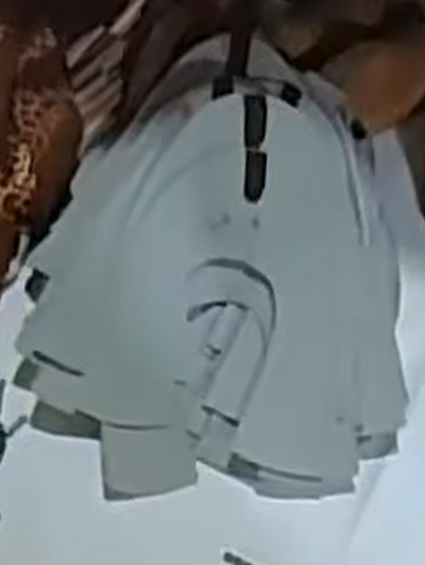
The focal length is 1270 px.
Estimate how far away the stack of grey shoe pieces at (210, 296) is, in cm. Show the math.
Edge pixels: (257, 37), (257, 494)
True span ~ 25.0 cm
Span in the image = 494 - 37 = 457 px
Depth = focal length * true span / span in the image = 1270 * 25.0 / 457 = 69.5 cm
